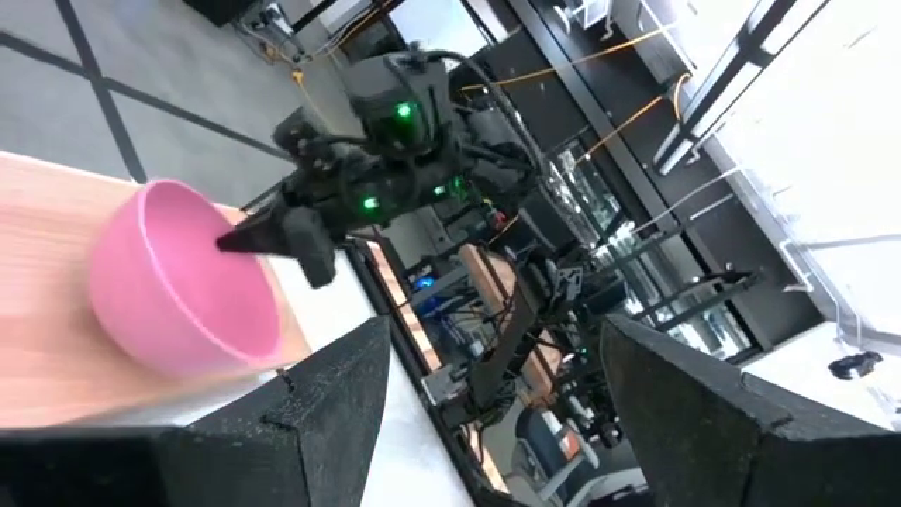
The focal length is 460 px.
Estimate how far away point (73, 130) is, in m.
1.365
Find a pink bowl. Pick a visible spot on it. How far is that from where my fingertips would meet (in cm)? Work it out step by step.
Where the fingertips would meet: pixel (497, 337), depth: about 11.0 cm
Pink bowl: pixel (164, 314), depth: about 26.2 cm
Ahead = object depth - fingertip depth = 26.2 - 11.0 = 15.2 cm
Right of the fingertips: about -17.9 cm
Down from the fingertips: about 1.4 cm
Total distance = sqrt(ahead^2 + right^2 + down^2) = sqrt(15.2^2 + (-17.9)^2 + 1.4^2) = 23.5 cm
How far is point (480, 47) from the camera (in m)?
4.070
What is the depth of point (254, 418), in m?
0.059
